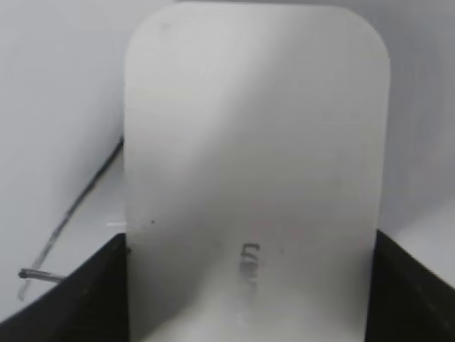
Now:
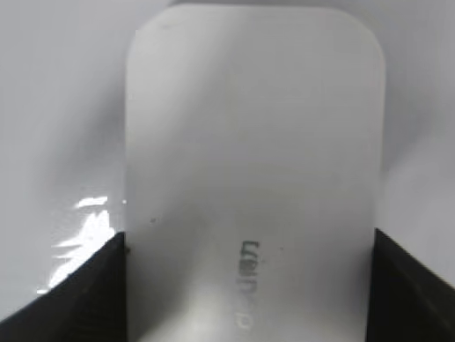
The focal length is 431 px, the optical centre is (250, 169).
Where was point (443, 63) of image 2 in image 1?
out of view
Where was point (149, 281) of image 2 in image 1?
moved
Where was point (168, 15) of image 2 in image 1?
moved
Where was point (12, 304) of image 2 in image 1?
hidden
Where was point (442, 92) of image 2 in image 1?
out of view
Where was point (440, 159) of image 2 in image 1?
out of view
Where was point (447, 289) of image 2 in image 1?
on the gripper
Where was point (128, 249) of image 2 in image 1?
on the gripper
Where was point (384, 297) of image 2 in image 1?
on the gripper
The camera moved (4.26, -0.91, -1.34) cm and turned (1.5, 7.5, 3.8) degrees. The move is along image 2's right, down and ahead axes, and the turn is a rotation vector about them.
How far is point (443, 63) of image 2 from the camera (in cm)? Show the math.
Same point in image 1: out of view, so can't triangulate
Estimated depth ≈ 15.0 cm
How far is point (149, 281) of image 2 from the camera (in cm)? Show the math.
Same point in image 1: it moved, so can't triangulate
Estimated depth ≈ 10.8 cm
